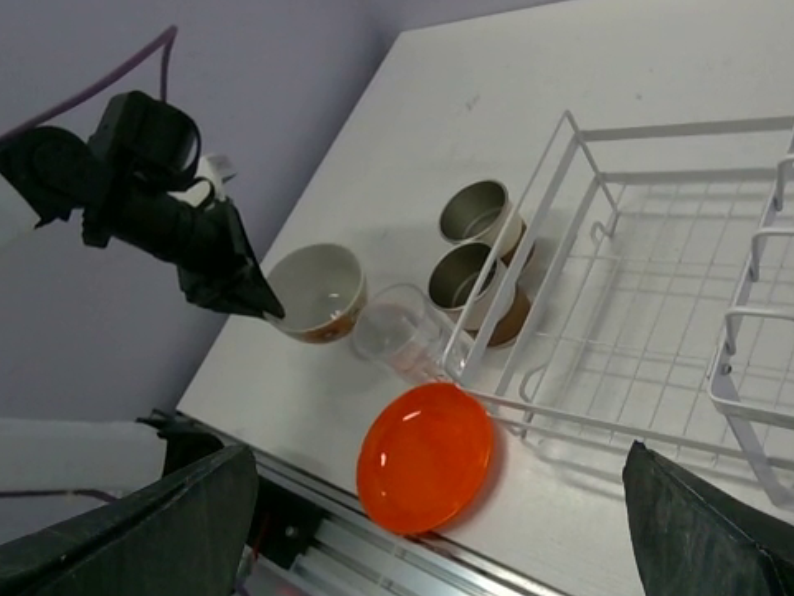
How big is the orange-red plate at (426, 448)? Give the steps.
Actual size ≈ 14.6 cm
Edge pixels: (381, 524), (467, 395)
Size in the image = √((467 - 381)² + (524 - 395)²) = 155 px
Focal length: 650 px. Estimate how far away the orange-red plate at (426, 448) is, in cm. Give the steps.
Distance from the camera = focal length × actual size / size in the image = 650 × 14.6 / 155 = 61.2 cm
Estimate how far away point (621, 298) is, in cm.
60.3
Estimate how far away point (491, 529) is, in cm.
56.5
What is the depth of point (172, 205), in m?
0.573
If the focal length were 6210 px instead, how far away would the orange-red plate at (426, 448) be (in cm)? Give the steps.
Distance from the camera = focal length × actual size / size in the image = 6210 × 14.6 / 155 = 584.9 cm
